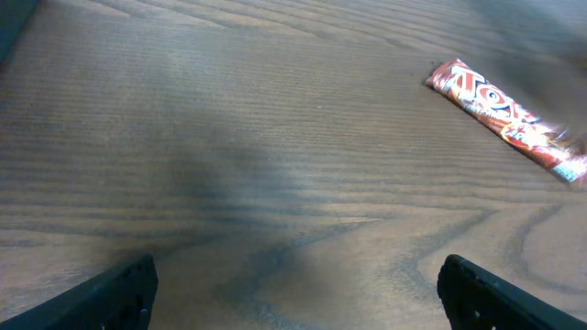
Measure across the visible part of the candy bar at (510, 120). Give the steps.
Physical size ≈ 3.4 cm
Edge pixels: (501, 136), (520, 105)
Size in the image = √((520 − 501)² + (136 − 105)²) = 36 px
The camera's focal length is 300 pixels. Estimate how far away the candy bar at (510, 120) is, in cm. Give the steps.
Distance = focal length × physical size ÷ size in the image = 300 × 3.4 ÷ 36 = 28.3 cm
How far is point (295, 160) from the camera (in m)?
0.218
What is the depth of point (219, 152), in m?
0.205
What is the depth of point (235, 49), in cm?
25.2
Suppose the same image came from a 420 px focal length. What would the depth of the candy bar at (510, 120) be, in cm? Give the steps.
Distance = focal length × physical size ÷ size in the image = 420 × 3.4 ÷ 36 = 39.7 cm
